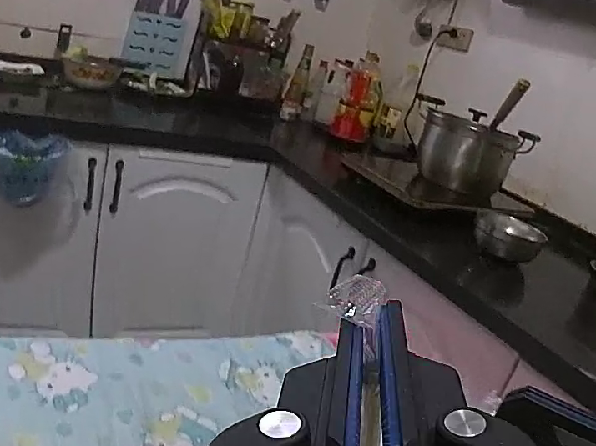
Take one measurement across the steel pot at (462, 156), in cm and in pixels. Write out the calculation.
Physical size: about 21.0 cm
Edges: (421, 135), (510, 166)
Size in the image = sqrt((510 - 421)^2 + (166 - 135)^2) = 94 px
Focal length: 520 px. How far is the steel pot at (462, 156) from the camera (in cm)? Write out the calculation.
Distance = focal length * physical size / size in the image = 520 * 21.0 / 94 = 116.2 cm
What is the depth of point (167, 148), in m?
1.115
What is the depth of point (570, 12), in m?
1.239
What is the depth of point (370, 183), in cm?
113.4
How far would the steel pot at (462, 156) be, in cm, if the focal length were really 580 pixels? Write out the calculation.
Distance = focal length * physical size / size in the image = 580 * 21.0 / 94 = 129.6 cm
